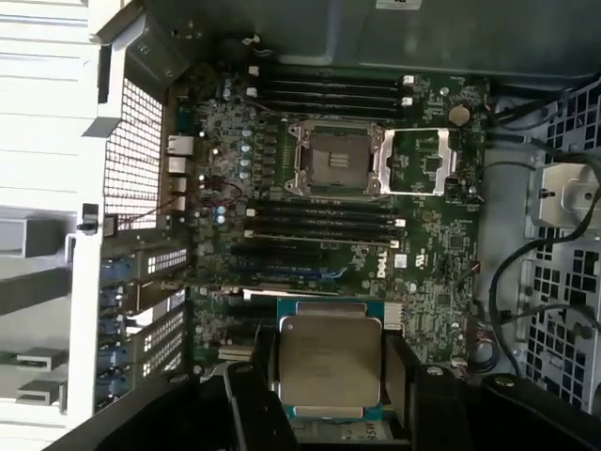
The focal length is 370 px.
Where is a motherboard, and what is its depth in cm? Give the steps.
Position in the image: (336, 178)
Opposite edges: (187, 215), (478, 215)
Apparent size = 478 - 187 = 291 px
True size ≈ 29.1 cm
Distance = focal length * true size / apparent size = 370 * 29.1 / 291 = 37.0 cm
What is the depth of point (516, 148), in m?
0.381
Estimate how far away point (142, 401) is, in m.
0.090
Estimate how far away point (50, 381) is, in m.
0.397
